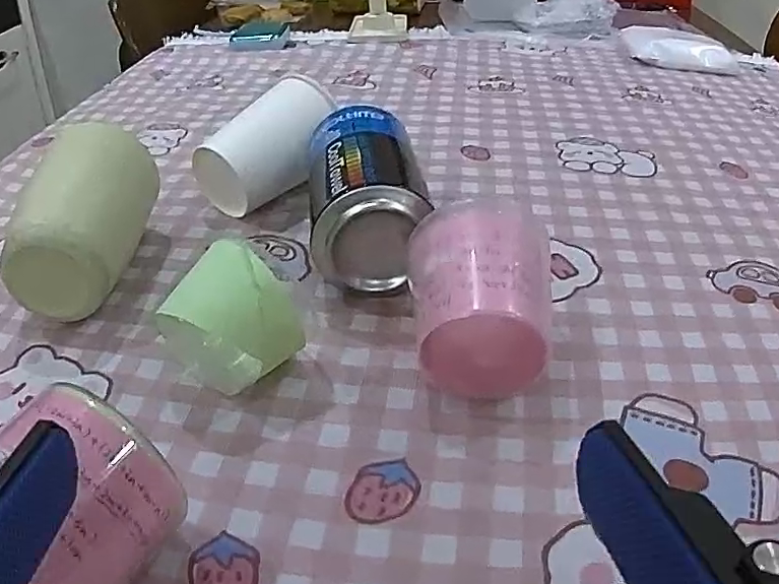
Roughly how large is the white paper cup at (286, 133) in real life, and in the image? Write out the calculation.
Actual span ≈ 10.4 cm
Edges: (208, 197), (331, 98)
Apparent span = √((331 - 208)² + (197 - 98)²) = 158 px
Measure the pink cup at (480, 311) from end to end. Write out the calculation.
Actual span ≈ 8.9 cm
Edges: (478, 200), (482, 398)
Apparent span = √((482 - 478)² + (398 - 200)²) = 198 px
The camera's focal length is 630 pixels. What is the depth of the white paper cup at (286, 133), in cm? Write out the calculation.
Distance = focal length · actual span / apparent span = 630 · 10.4 / 158 = 41.5 cm
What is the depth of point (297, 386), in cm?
27.8
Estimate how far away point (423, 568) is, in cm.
19.8
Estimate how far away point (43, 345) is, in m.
0.31
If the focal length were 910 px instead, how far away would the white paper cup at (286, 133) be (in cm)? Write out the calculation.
Distance = focal length · actual span / apparent span = 910 · 10.4 / 158 = 59.9 cm
